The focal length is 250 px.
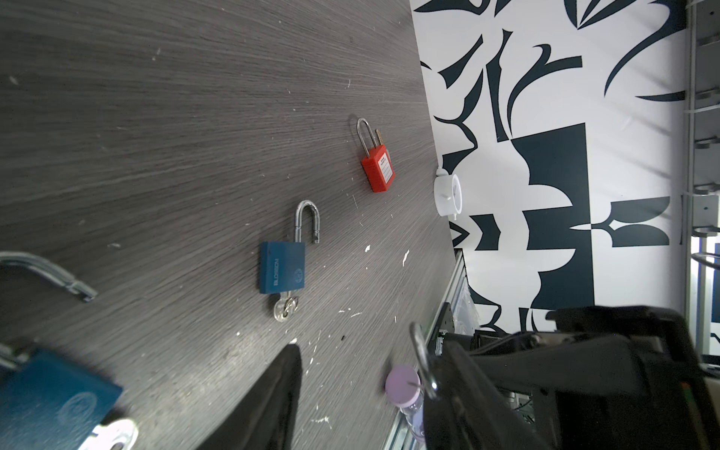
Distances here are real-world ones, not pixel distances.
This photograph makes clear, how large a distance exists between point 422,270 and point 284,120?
340 millimetres

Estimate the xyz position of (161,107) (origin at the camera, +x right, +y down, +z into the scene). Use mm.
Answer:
(-118, -57, 142)

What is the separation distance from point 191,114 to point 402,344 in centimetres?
35.4

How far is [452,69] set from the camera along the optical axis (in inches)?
23.54

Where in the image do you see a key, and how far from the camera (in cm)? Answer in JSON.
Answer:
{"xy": [286, 308], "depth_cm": 19.1}

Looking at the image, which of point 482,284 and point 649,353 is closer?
point 649,353

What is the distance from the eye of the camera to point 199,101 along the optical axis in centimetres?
16.0

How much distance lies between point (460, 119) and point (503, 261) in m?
0.369

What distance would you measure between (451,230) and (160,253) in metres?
0.679

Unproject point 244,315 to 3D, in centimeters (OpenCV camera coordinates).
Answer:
(-8.5, 6.5, 17.2)

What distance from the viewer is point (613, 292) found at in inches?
22.78

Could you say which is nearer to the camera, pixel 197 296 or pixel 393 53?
pixel 197 296

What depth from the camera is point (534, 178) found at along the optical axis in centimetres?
58.5

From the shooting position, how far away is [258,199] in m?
0.189

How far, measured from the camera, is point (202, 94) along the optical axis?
0.530 ft

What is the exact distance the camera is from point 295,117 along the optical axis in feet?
0.752

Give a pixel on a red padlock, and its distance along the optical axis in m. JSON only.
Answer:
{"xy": [378, 171], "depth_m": 0.314}

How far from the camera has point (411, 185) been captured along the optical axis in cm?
45.3

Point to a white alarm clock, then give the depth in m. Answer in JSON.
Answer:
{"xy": [448, 194], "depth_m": 0.547}

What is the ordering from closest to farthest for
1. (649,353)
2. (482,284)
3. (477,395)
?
(477,395) → (649,353) → (482,284)
